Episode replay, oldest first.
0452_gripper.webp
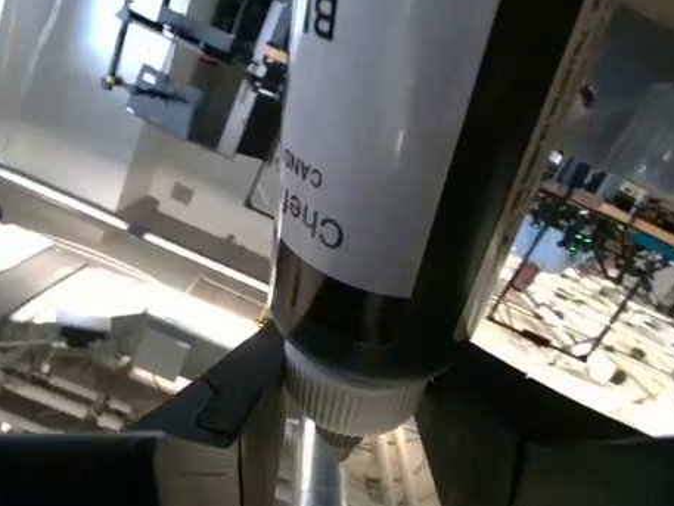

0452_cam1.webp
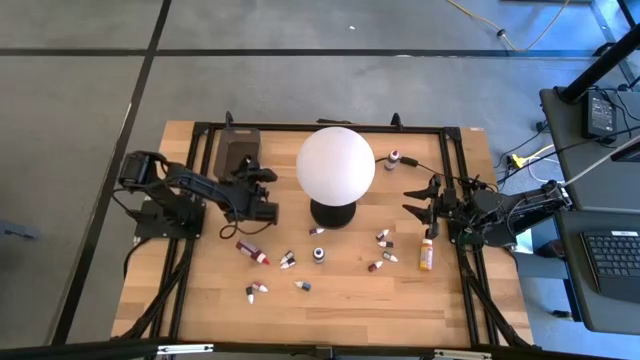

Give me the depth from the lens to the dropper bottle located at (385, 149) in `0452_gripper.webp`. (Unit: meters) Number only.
0.06
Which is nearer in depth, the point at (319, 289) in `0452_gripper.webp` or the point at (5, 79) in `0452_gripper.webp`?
point at (319, 289) in `0452_gripper.webp`
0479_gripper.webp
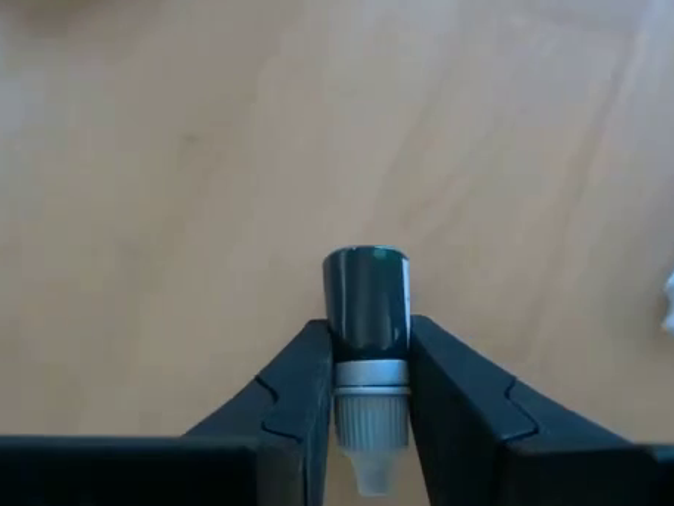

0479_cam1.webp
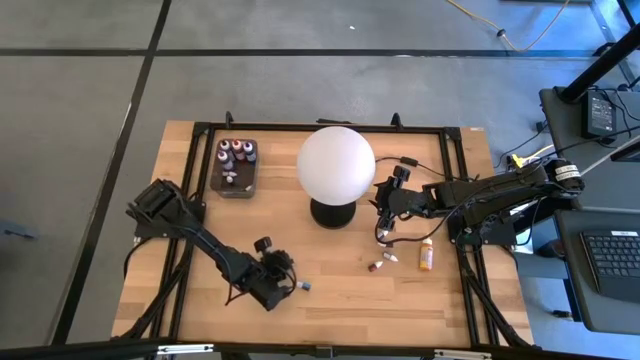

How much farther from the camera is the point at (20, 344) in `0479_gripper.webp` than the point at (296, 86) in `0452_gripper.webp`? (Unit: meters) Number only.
0.06
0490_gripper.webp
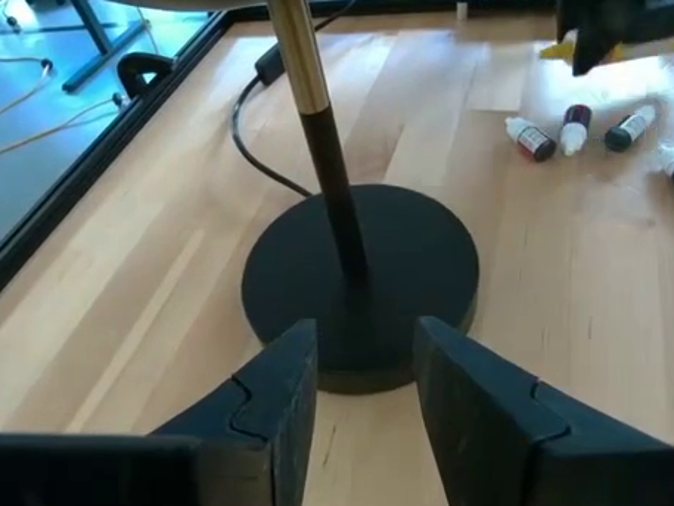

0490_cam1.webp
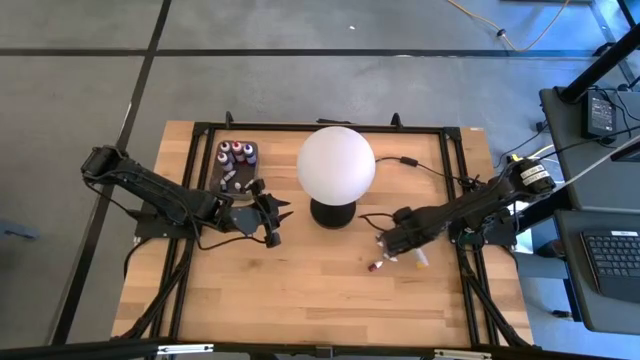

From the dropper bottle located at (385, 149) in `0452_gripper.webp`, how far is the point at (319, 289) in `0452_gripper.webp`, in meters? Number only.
0.02
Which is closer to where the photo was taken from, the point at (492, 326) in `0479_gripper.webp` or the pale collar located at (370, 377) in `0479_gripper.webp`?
pale collar located at (370, 377) in `0479_gripper.webp`
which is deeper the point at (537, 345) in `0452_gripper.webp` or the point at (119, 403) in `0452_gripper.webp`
point at (537, 345) in `0452_gripper.webp`
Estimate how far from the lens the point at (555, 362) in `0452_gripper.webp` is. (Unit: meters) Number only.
4.10
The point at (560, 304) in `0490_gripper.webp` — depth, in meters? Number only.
0.30
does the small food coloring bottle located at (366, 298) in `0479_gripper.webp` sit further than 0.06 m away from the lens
yes
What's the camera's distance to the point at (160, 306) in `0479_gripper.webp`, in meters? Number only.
0.12
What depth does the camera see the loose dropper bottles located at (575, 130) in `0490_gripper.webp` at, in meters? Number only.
0.37
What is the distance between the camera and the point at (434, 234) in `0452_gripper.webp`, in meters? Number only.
0.06
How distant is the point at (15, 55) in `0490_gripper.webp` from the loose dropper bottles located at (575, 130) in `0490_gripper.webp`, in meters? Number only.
3.89
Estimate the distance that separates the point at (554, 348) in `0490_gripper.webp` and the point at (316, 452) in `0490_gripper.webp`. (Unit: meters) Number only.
0.15
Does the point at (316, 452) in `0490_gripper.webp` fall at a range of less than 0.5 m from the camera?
yes
